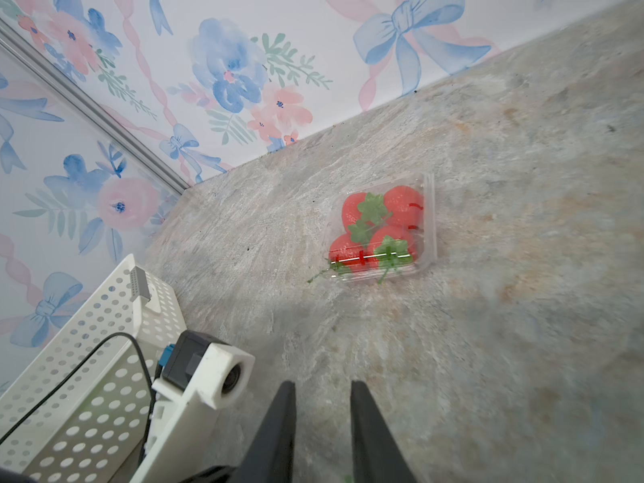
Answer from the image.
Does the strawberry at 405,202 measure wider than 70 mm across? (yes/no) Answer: No.
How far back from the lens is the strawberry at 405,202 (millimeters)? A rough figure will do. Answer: 224 mm.
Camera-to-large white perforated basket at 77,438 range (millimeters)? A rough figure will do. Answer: 250 mm.
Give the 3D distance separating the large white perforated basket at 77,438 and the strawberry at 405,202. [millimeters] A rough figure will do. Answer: 358 mm.
